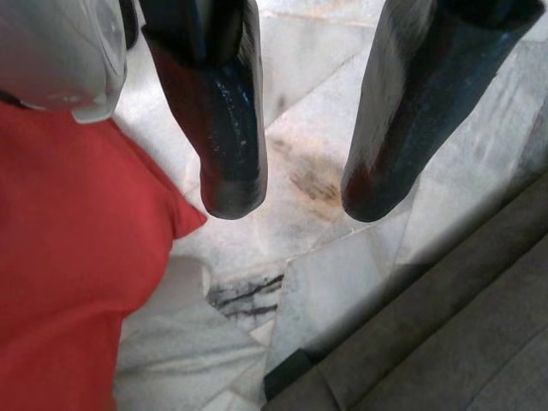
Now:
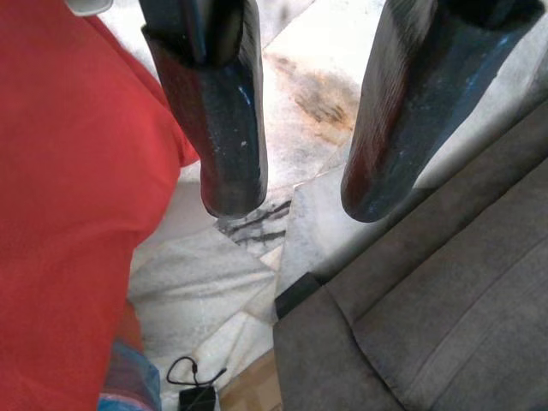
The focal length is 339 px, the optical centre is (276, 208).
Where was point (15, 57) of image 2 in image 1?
[22, 144]
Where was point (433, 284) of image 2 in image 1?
[429, 373]
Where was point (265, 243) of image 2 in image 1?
[255, 317]
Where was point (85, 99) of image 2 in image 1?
[83, 180]
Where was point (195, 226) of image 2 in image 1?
[184, 300]
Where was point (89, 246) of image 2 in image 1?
[67, 334]
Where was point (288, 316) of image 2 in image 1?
[278, 398]
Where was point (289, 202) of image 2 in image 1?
[282, 276]
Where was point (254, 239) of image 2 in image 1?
[245, 313]
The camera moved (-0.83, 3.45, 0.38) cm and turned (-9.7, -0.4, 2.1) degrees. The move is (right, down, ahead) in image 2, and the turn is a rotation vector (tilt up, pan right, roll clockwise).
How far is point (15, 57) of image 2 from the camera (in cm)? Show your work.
In image 1: (22, 144)
Lens distortion: small
With the camera's turn undone = (22, 144) rotated by (9.7, 0.4, -2.1) degrees = (11, 92)
Parallax in y = 92 - 57 = 35 px
Pixels from centre = 92 - 208 = -116 px
Depth = (focal length · move down - pixels from centre · move ahead) / parallax = (339 · 3.45 - (-116) · 0.38) / 35 = (1169.55 - (-44.08)) / 35 = 1213.63 / 35 = 34.7 cm
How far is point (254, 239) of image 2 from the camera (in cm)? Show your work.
In image 1: (245, 313)
Lens distortion: small
With the camera's turn undone = (245, 313) rotated by (9.7, 0.4, -2.1) degrees = (251, 254)
Parallax in y = 254 - 239 = 15 px
Pixels from centre = 254 - 208 = 46 px
Depth = (focal length · move down - pixels from centre · move ahead) / parallax = (339 · 3.45 - 46 · 0.38) / 15 = (1169.55 - 17.48) / 15 = 1152.07 / 15 = 76.8 cm
